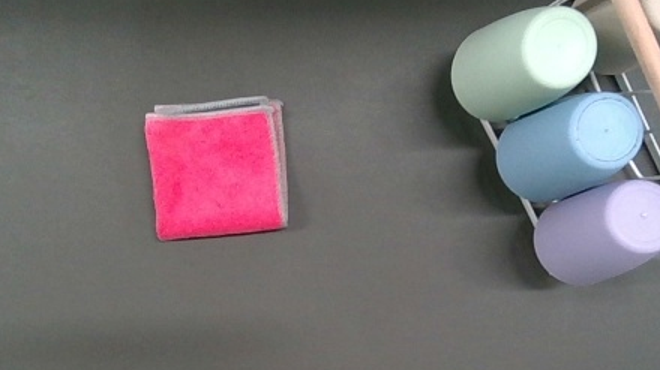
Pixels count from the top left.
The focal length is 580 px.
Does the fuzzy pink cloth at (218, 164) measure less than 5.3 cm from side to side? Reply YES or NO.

NO

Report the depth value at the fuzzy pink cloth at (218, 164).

~0.533 m

